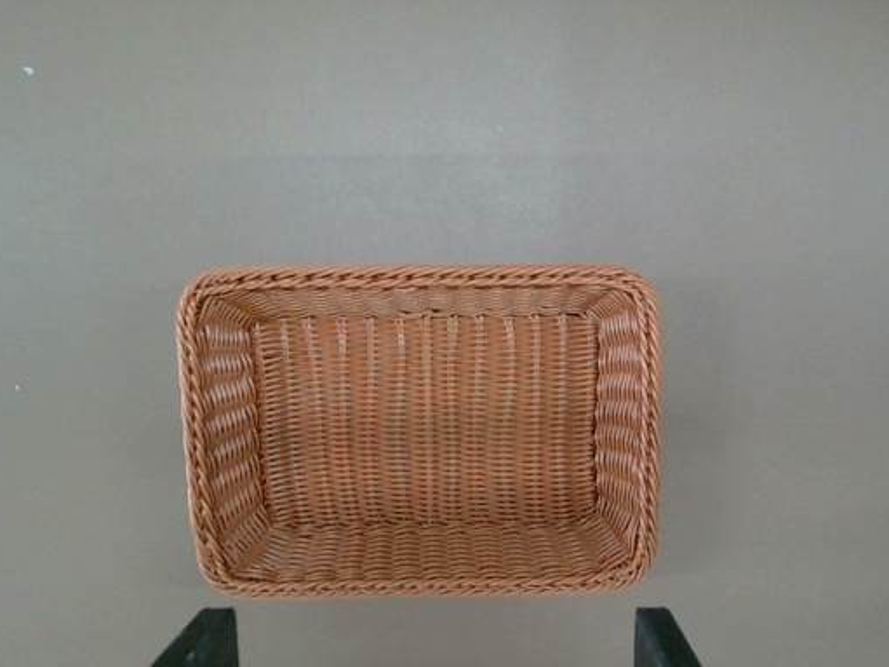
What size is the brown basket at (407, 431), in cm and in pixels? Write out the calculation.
Actual size ≈ 33.7 cm
Edge pixels: (186, 434), (658, 427)
Size in pixels = √((658 − 186)² + (434 − 427)²) = 472 px
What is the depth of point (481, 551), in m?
0.528
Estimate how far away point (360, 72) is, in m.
0.511
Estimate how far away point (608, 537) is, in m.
0.529
